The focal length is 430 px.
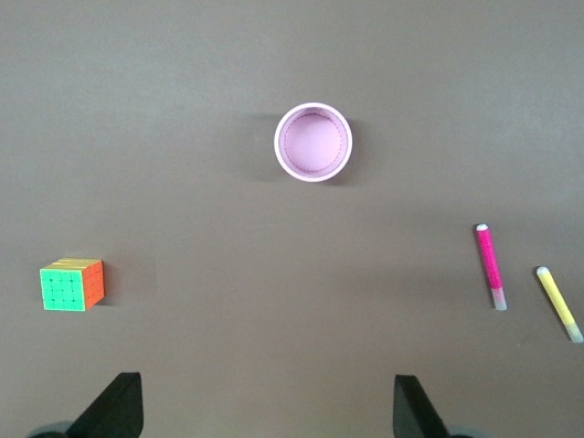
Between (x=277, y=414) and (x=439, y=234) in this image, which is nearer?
(x=439, y=234)

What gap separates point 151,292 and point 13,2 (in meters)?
0.435

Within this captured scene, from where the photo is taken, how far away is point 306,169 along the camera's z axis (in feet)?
1.964

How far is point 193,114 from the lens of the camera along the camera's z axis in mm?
596

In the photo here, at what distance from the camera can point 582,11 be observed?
21.61 inches

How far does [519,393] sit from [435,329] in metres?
0.172

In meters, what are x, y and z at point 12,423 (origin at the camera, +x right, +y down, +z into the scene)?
(-0.468, 0.342, 0.697)

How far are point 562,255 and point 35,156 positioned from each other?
2.521 feet

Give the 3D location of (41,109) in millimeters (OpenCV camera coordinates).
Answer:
(-352, -153, 606)

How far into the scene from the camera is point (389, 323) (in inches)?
24.97

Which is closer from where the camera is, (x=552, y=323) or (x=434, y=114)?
(x=434, y=114)

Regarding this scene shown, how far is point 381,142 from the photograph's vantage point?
1.936 ft

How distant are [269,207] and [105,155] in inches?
9.67

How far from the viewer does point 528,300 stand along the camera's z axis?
0.617 m

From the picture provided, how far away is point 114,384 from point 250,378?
1.832 ft

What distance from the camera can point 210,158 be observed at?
1.988 ft

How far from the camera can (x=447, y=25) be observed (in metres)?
0.560

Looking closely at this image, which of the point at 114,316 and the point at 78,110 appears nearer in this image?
the point at 78,110

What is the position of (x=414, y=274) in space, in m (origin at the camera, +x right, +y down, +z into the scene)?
(0.178, 0.081, 0.619)

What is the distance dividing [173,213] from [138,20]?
262 mm

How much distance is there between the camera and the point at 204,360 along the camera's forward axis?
0.660 meters
